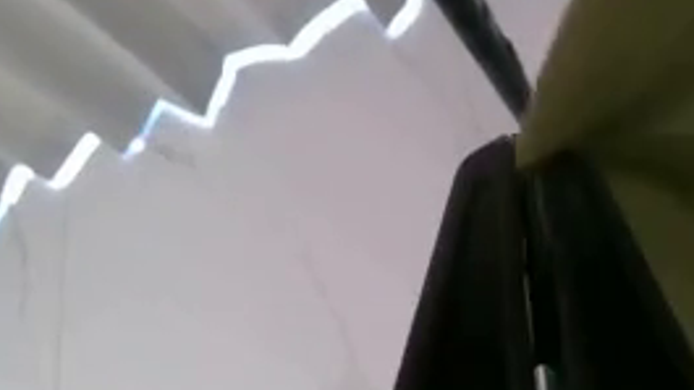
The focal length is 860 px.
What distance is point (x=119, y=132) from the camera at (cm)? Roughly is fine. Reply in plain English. The range from the camera to point (x=119, y=132) is 163 centimetres.
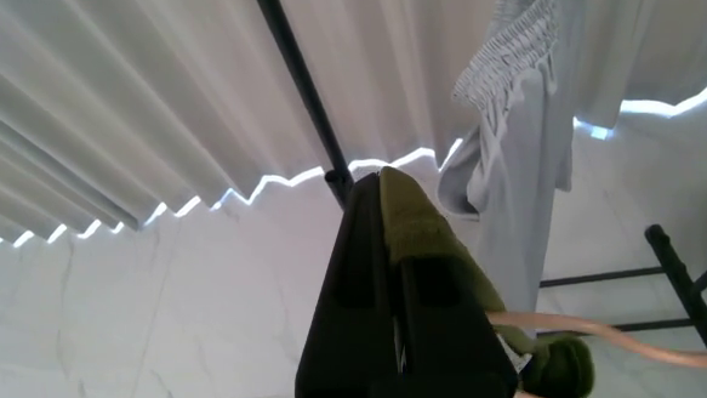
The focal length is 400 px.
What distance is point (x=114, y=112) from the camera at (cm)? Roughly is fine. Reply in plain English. The range from the camera to point (x=114, y=112) is 127 centimetres.
